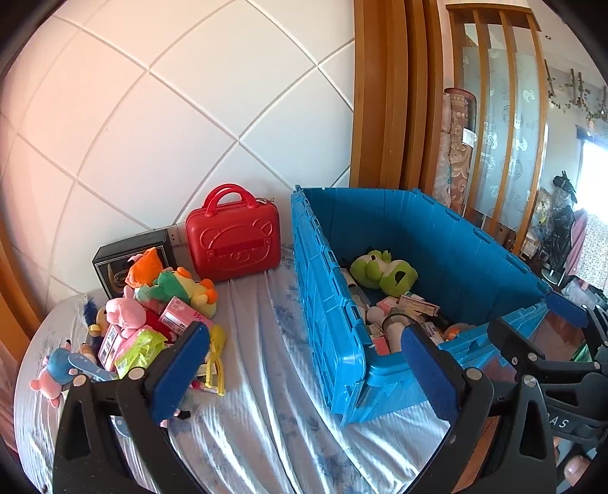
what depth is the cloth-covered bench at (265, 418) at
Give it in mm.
roughly 369 millimeters

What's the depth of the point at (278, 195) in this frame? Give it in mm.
roughly 843 millimeters

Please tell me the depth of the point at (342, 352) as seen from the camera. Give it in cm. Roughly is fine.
roughly 20 centimeters

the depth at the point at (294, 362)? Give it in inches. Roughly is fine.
roughly 19 inches

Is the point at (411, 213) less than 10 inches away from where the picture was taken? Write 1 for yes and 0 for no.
0

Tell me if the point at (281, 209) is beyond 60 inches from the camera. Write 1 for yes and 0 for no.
0

